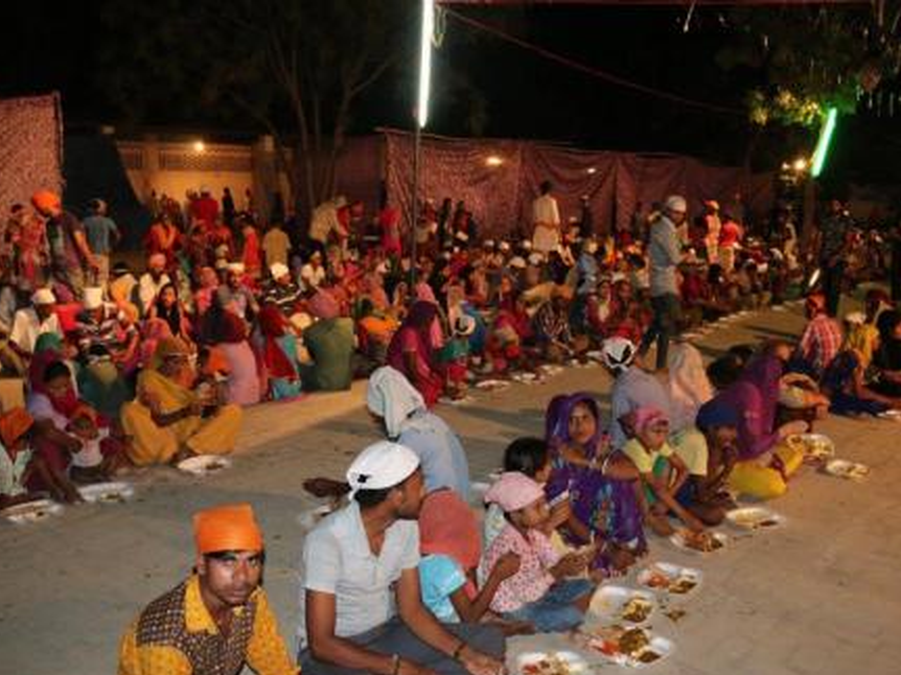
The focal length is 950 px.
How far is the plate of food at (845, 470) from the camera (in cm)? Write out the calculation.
Edges: (823, 465), (868, 472)
Physical span: about 34.2 cm
Span in pixels = sqrt((868 - 823)^2 + (472 - 465)^2) = 46 px
Depth = focal length * physical span / span in pixels = 950 * 34.2 / 46 = 706.3 cm
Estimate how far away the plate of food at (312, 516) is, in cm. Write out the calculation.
Edges: (301, 527), (329, 506)
Physical span: about 21.9 cm
Span in pixels = sqrt((329 - 301)^2 + (527 - 506)^2) = 35 px
Depth = focal length * physical span / span in pixels = 950 * 21.9 / 35 = 594.4 cm
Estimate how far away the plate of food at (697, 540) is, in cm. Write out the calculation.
Edges: (668, 538), (727, 543)
Physical span: about 35.7 cm
Span in pixels = sqrt((727 - 668)^2 + (543 - 538)^2) = 59 px
Depth = focal length * physical span / span in pixels = 950 * 35.7 / 59 = 574.8 cm
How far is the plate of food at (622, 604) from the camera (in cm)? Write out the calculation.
Edges: (591, 599), (656, 609)
Physical span: about 34.1 cm
Span in pixels = sqrt((656 - 591)^2 + (609 - 599)^2) = 66 px
Depth = focal length * physical span / span in pixels = 950 * 34.1 / 66 = 490.8 cm
